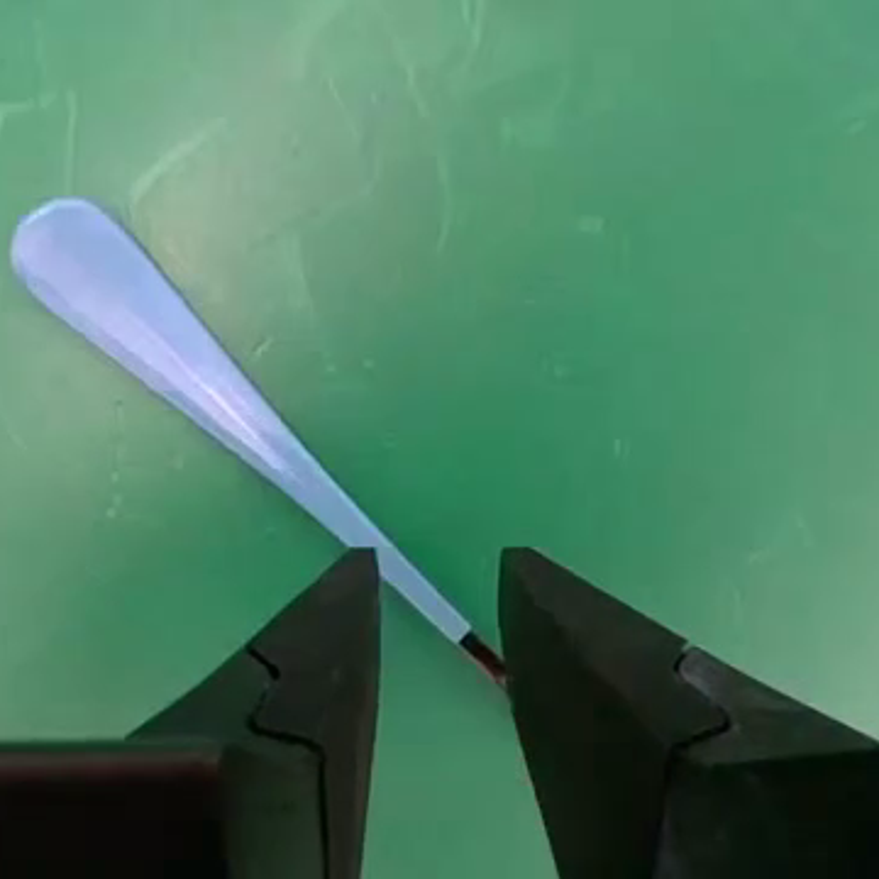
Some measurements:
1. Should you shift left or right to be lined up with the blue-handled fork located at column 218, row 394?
Hmm, left.
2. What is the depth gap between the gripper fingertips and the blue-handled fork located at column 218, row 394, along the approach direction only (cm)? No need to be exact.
Something like 3 cm.
